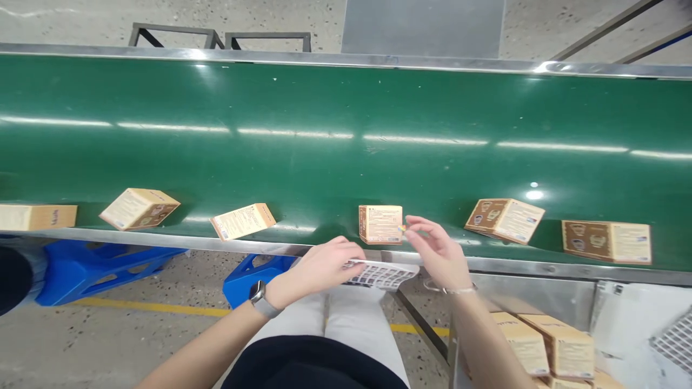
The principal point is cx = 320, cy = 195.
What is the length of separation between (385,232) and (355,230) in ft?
0.29

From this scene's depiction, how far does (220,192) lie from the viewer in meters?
0.44

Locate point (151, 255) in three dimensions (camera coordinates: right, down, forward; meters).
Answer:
(-1.172, 0.551, 1.178)

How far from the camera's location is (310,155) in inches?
16.78

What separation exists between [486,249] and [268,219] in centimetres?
53.1

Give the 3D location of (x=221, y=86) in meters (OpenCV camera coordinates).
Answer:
(-0.258, -0.379, 0.444)

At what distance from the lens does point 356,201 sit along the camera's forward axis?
42.2 cm

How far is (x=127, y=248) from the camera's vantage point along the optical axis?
48.92 inches

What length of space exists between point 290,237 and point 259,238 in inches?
3.09

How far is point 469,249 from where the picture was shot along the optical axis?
1.352 feet

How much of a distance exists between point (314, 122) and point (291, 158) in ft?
0.44

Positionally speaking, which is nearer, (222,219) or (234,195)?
(222,219)

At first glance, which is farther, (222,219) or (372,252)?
(372,252)

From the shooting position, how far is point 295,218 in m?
0.42

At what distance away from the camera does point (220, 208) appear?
0.44 m

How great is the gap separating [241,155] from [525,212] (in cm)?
65.3

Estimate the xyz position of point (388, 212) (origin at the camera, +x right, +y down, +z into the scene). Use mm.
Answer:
(141, 45, 345)

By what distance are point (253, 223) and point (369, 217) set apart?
0.24 meters

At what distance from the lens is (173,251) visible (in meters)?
1.23

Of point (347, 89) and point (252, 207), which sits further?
point (347, 89)

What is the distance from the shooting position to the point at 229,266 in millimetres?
1196
